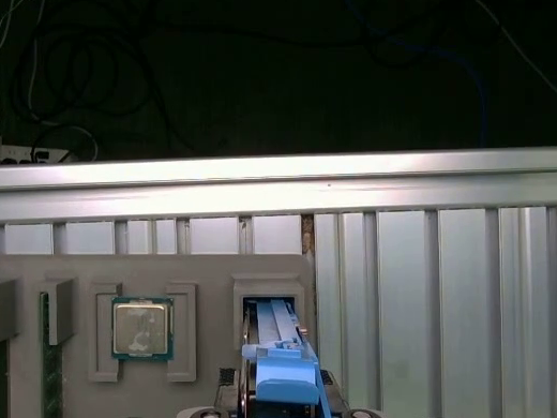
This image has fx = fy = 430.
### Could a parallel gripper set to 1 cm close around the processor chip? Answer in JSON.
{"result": false}

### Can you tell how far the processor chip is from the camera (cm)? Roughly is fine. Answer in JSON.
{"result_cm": 25}

